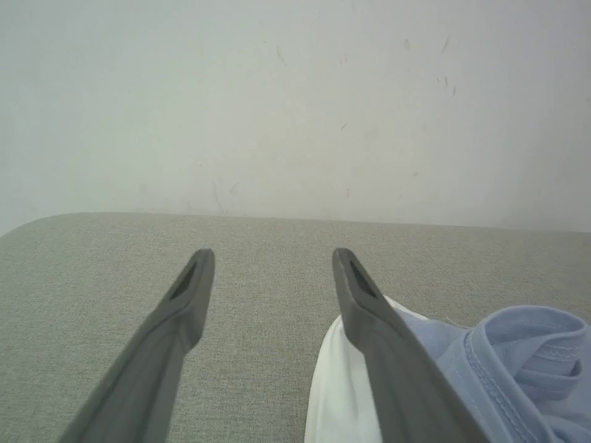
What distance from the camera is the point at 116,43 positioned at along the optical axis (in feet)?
1.514

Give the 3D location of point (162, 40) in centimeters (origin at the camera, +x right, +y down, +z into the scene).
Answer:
(-21.2, -28.8, 46.3)

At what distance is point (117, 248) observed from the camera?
36.2 centimetres

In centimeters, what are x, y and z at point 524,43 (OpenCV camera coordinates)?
(36.8, -28.6, 47.8)

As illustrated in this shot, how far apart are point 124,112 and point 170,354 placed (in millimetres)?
578

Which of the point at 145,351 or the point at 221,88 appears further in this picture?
the point at 221,88

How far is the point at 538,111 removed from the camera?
53.6 cm

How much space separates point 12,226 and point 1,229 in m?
0.031

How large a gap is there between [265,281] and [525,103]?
1.812 feet

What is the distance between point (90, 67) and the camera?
0.479m

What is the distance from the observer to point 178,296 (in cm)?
7.9

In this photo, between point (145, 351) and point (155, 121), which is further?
point (155, 121)

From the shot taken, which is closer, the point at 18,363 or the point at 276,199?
the point at 18,363

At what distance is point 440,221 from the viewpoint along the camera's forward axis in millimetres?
645

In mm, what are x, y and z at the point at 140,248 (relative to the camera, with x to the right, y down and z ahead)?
(-190, 34, 364)

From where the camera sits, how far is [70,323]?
25.4 cm

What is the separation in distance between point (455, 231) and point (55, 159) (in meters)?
0.715

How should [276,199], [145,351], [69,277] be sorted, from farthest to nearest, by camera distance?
[276,199] → [69,277] → [145,351]

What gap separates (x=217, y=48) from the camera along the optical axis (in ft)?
1.547

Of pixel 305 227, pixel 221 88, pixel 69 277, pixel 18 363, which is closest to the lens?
pixel 18 363

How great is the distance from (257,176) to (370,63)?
0.279 meters

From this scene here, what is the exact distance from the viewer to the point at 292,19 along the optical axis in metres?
0.454

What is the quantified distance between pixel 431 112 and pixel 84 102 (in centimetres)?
61.1
